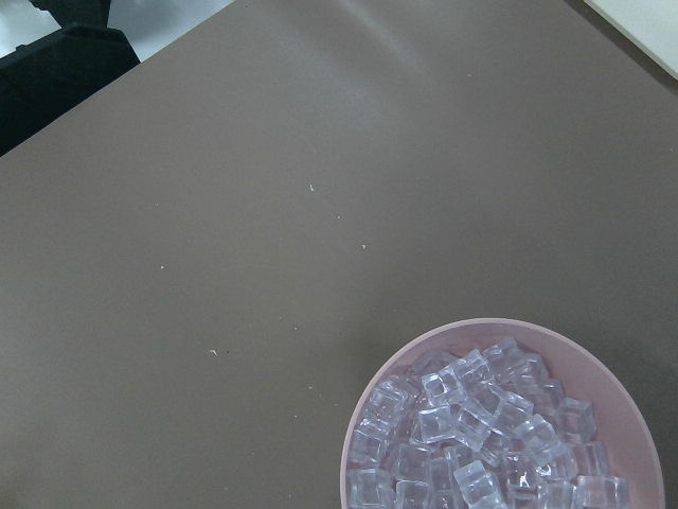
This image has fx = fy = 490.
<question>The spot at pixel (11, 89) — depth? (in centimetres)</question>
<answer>44 cm</answer>
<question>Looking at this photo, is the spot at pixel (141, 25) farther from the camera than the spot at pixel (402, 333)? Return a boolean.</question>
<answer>true</answer>
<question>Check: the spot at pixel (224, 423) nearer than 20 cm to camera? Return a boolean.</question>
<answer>false</answer>
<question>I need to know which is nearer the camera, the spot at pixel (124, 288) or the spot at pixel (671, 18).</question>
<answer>the spot at pixel (124, 288)</answer>
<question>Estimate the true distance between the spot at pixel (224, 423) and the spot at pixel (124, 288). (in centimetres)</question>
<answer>14 cm</answer>
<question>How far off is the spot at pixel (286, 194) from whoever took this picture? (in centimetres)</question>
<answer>45 cm</answer>
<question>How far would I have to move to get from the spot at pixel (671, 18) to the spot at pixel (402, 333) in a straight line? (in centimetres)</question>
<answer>43 cm</answer>
